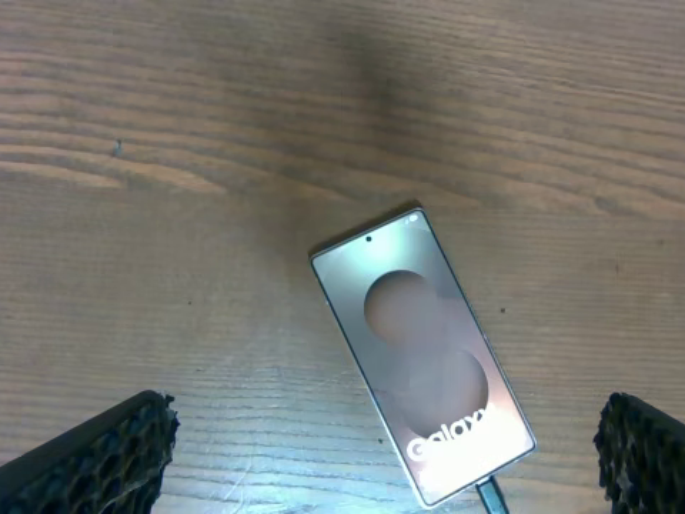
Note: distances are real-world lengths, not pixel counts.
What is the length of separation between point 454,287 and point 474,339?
3.3 centimetres

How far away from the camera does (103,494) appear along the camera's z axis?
0.083 meters

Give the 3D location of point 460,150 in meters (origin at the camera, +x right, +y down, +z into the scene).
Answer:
(0.077, -0.070, 0.297)

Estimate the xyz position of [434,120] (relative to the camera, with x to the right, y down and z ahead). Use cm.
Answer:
(6.1, -8.9, 29.9)

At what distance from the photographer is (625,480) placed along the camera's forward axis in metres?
0.086

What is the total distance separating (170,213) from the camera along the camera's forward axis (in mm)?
287

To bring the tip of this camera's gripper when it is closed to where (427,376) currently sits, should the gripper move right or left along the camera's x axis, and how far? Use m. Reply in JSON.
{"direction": "right", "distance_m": 0.041}

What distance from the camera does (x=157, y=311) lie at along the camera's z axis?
0.279 metres

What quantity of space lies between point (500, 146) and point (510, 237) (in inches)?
2.42

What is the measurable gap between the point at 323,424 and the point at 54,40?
282 millimetres

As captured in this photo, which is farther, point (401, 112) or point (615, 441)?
point (401, 112)

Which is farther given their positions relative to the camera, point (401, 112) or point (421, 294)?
point (401, 112)

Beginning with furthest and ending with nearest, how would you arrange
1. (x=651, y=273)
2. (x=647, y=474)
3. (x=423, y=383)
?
1. (x=651, y=273)
2. (x=423, y=383)
3. (x=647, y=474)

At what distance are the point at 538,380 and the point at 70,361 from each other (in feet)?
0.902

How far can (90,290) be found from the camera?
0.280 m

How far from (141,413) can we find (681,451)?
9.6 centimetres

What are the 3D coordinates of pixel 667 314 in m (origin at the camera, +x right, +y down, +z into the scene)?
(0.216, 0.039, 0.286)

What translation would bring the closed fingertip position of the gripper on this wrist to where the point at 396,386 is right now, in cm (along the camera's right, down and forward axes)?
(2.3, 4.1, 17.3)

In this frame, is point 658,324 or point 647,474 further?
point 658,324

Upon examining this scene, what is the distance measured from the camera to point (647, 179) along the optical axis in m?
0.298

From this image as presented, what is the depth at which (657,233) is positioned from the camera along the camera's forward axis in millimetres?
293

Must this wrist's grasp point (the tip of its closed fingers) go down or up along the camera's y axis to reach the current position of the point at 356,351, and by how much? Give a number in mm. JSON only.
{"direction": "down", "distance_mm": 21}

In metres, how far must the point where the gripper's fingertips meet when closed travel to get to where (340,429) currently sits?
0.190

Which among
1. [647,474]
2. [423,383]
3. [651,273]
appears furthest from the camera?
[651,273]

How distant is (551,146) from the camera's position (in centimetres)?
29.9

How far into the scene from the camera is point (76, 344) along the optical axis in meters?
0.276

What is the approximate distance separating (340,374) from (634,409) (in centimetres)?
20.5
